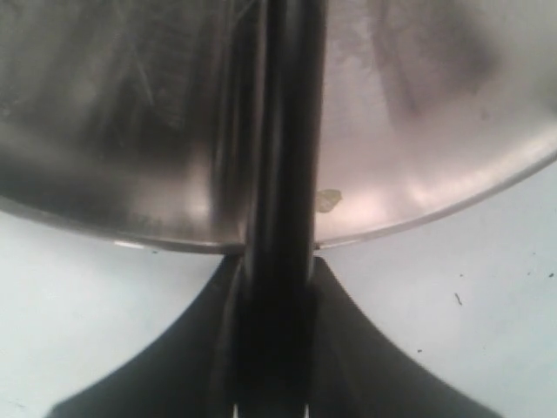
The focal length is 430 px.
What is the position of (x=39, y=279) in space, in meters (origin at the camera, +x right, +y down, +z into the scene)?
(-0.068, 0.026, 0.124)

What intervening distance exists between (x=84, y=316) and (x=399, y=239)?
102 millimetres

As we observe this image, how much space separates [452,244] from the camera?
0.150 meters

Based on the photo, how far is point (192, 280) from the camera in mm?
133

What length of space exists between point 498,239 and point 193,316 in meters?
0.116

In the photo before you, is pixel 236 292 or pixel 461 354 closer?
pixel 236 292

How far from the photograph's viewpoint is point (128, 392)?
0.203 ft

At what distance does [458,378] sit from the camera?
0.177 m

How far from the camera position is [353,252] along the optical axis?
14.2cm

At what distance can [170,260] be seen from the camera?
5.06 inches

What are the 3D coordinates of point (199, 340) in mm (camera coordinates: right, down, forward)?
(-14, 27, 78)

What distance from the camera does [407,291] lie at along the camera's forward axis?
15.4cm

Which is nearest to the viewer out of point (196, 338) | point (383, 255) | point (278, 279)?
point (196, 338)

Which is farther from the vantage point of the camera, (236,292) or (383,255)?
(383,255)

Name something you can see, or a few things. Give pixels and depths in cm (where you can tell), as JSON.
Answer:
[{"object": "knife", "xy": [280, 131], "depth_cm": 10.5}, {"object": "plate", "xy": [435, 104]}, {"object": "pale scrap", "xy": [328, 200]}]

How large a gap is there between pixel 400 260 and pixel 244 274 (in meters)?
0.064

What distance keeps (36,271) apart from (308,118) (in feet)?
0.287

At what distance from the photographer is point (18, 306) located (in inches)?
4.95
